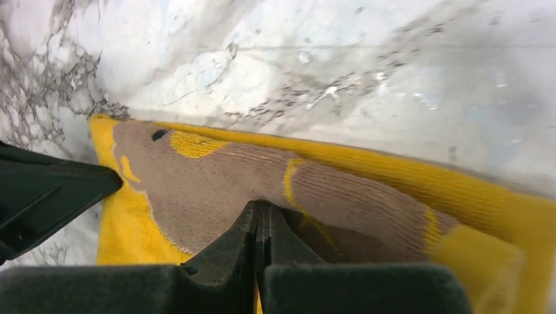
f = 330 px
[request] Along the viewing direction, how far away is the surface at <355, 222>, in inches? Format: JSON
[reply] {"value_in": 5}
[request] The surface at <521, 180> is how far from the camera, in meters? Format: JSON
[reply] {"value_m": 0.10}
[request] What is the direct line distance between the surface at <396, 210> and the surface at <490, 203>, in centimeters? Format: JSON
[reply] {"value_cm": 3}
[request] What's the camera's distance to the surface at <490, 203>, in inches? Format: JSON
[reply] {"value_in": 4}
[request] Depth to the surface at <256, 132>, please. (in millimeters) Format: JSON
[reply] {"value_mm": 156}
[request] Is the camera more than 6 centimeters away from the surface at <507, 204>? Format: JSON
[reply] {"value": true}
